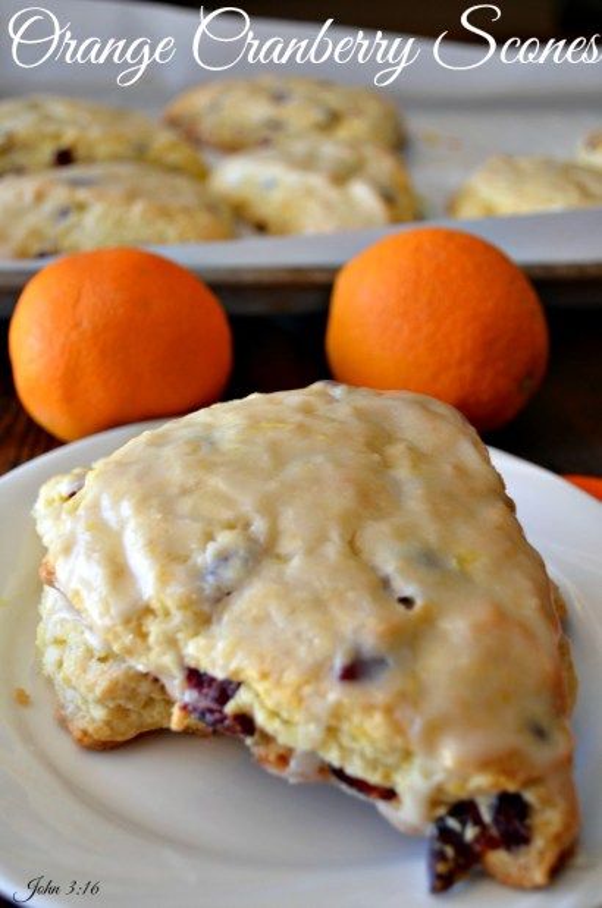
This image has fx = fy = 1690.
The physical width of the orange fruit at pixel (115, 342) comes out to 61mm.
